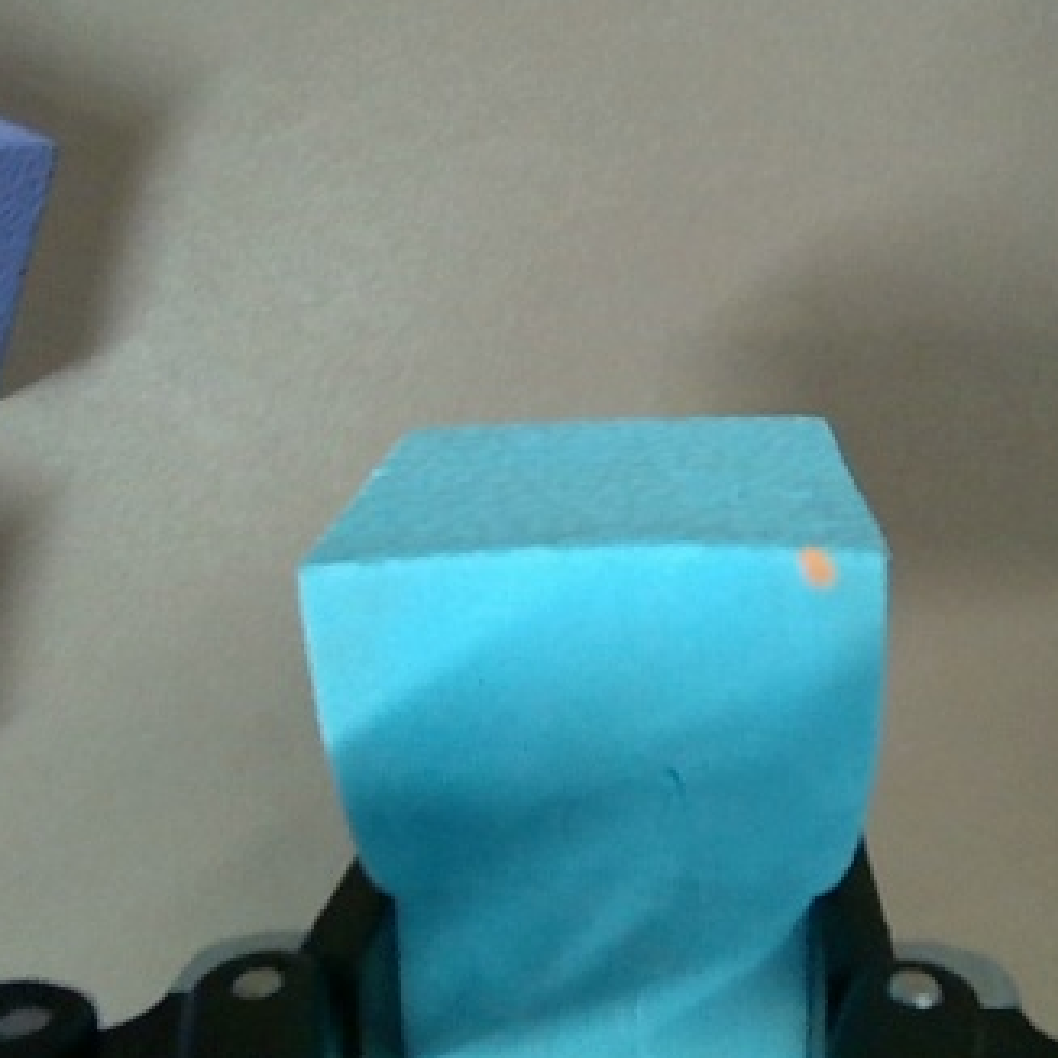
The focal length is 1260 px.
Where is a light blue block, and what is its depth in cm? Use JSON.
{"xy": [596, 642], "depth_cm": 12.2}
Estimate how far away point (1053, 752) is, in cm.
26.0
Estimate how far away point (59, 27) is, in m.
0.245
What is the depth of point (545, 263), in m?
0.246
